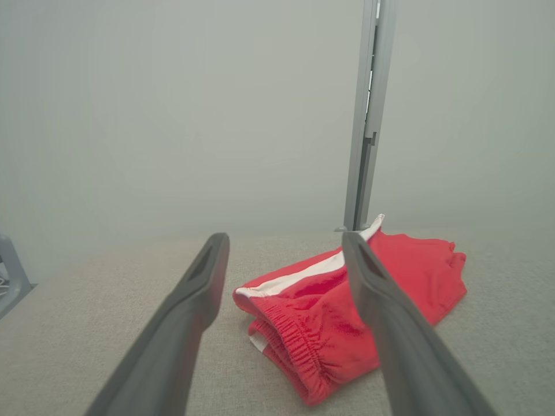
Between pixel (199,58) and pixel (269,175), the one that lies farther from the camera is pixel (269,175).
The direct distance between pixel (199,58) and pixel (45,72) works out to 30 centimetres.
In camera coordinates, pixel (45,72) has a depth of 56 centimetres.
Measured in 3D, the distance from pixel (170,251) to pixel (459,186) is 72 centimetres.
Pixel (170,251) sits 44 centimetres from the camera.
